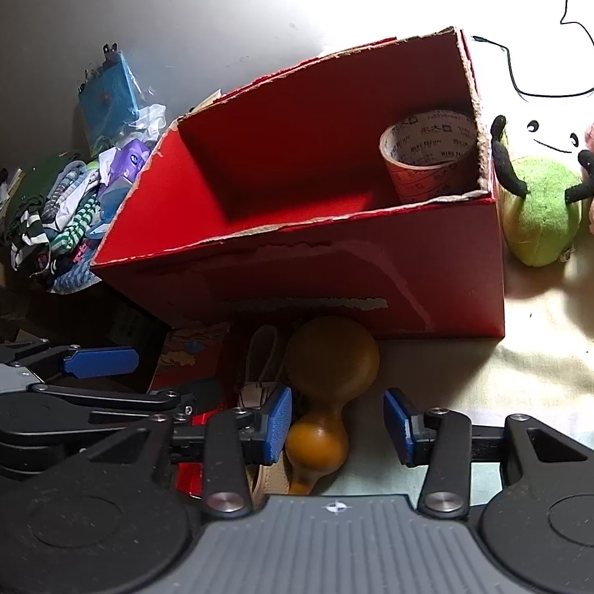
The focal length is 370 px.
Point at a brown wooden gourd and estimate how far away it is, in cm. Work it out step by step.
Location: (331, 355)
Edges: (331, 316), (333, 471)
Size in pixels = sqrt((333 - 331)^2 + (471 - 316)^2) = 155 px
Actual size: about 9.5 cm
Distance from the camera = focal length * actual size / size in pixels = 370 * 9.5 / 155 = 22.7 cm
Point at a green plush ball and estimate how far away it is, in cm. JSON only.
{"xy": [538, 222], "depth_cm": 20.2}
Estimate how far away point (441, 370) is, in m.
0.234
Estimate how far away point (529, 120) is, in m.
0.215
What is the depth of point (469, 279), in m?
0.177
